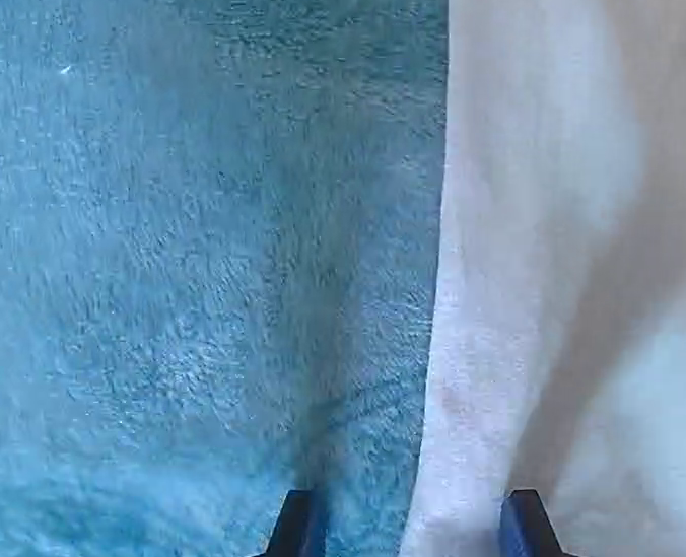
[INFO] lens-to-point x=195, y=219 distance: 0.12 m
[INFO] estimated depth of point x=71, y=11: 0.12 m
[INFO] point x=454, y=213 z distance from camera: 0.12 m
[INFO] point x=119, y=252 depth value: 0.13 m
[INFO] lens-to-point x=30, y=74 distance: 0.12 m
